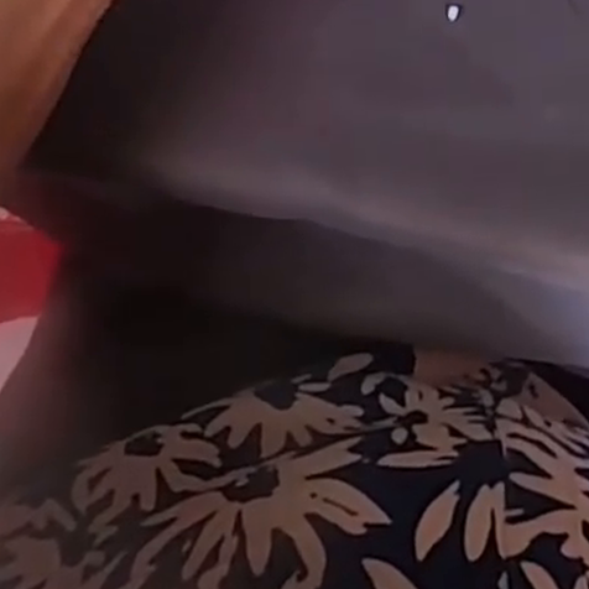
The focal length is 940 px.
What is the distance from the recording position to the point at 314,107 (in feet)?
0.888

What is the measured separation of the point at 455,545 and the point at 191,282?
140 millimetres

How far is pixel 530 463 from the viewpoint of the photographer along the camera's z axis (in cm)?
28.9

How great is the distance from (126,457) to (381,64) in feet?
0.498

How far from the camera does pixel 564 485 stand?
28.7 cm

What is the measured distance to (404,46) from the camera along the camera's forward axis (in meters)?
0.272

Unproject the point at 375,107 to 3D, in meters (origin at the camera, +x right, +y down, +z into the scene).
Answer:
(0.024, -0.056, 0.273)

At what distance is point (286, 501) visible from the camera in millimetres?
286

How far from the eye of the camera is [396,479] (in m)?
0.284

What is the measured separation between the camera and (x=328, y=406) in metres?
0.325

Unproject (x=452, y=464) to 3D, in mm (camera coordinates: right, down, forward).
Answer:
(48, 51, 288)

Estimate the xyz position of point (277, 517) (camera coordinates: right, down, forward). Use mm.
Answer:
(-4, 63, 282)

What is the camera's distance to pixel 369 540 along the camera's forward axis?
271 millimetres

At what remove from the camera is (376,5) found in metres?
0.271
